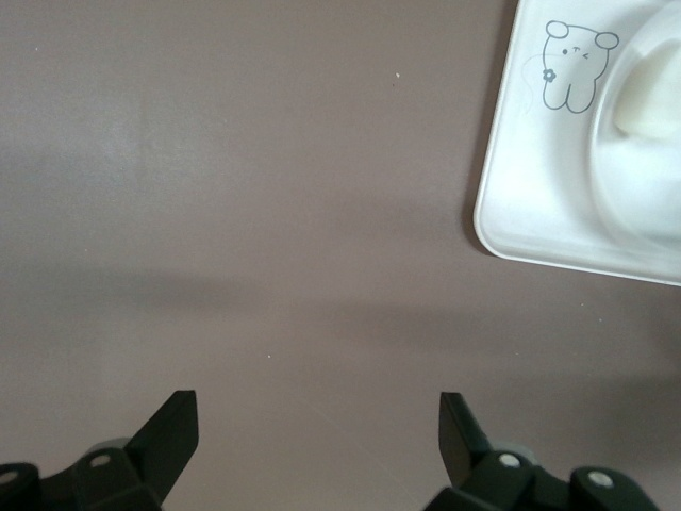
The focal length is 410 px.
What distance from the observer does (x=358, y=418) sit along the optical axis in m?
0.360

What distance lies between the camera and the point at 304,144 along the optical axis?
1.035 feet

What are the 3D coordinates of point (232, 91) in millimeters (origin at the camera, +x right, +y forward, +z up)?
(-83, 305, 125)

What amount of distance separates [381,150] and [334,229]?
71mm

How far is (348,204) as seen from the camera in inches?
12.84

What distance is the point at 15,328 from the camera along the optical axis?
323 millimetres

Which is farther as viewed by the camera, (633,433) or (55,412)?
(633,433)

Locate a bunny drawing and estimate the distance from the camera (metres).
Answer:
(569,66), 0.318 metres

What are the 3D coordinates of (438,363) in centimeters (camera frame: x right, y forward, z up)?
(8.2, 35.6, -8.9)

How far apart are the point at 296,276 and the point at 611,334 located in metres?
0.283

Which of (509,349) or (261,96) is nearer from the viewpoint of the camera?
(261,96)

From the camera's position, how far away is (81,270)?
12.55 inches

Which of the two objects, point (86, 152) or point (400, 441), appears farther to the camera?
point (400, 441)

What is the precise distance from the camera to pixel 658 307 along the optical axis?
0.363 m

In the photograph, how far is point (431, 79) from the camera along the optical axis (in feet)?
1.032

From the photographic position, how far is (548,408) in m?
0.372

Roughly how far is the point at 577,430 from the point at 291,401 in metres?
0.265

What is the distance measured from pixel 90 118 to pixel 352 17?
0.677 ft
